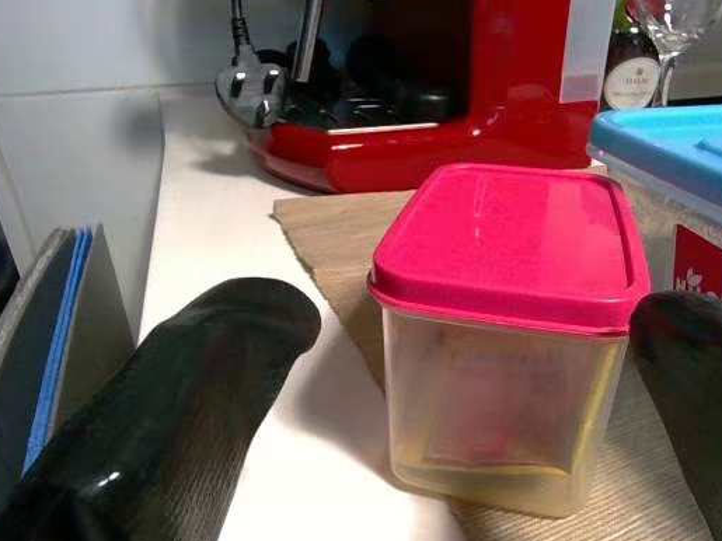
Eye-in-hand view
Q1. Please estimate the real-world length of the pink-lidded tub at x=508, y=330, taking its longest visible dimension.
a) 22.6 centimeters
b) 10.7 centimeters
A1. b

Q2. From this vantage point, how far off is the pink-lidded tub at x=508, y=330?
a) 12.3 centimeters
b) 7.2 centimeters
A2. a

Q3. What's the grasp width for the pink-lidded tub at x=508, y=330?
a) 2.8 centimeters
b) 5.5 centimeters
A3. b

